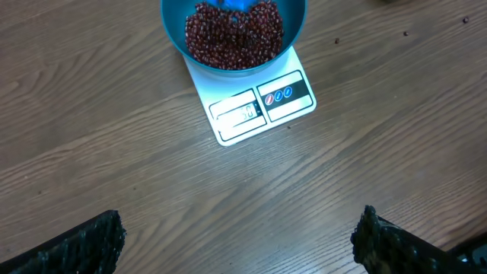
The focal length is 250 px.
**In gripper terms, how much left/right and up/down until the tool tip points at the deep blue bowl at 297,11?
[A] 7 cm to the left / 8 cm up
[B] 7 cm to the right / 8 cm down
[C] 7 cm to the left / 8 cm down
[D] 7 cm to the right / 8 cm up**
[D]

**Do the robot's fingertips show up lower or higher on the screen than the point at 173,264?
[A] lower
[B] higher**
[B]

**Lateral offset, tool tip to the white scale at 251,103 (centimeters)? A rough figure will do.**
1 cm to the right.

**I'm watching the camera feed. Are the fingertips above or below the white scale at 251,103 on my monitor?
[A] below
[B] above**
[A]

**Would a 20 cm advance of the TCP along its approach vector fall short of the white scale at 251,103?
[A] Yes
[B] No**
[A]

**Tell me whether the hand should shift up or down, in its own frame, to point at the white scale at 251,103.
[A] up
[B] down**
[B]

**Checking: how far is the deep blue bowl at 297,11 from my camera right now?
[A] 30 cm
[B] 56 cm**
[A]

